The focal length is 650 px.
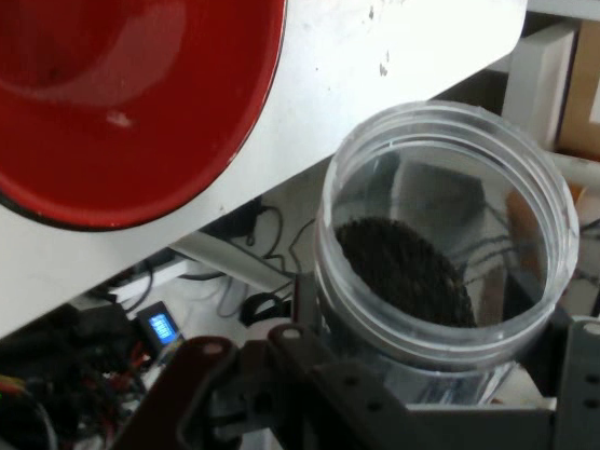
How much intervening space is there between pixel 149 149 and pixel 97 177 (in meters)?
0.03

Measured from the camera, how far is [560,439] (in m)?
0.10

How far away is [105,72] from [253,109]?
0.06 metres

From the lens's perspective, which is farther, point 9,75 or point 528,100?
point 528,100

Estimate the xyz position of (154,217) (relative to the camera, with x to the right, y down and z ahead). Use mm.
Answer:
(-55, -3, 250)

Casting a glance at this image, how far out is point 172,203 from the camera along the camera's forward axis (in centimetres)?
25.5

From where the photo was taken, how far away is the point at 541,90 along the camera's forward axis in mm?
1068

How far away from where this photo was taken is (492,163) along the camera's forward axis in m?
0.19

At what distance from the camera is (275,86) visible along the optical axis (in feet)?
1.25

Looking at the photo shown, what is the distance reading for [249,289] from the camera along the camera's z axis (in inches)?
52.73

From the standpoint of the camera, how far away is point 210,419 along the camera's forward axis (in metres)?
0.13

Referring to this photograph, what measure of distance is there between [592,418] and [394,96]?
0.41 meters

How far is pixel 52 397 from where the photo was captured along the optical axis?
0.60m

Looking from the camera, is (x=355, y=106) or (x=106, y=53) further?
(x=355, y=106)

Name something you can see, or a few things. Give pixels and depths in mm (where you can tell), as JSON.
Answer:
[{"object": "clear jar", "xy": [444, 254]}, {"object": "red bowl", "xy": [108, 86], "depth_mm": 277}]

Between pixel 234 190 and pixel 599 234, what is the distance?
0.86 m

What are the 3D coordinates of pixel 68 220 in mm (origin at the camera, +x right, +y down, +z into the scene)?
(-76, -1, 218)
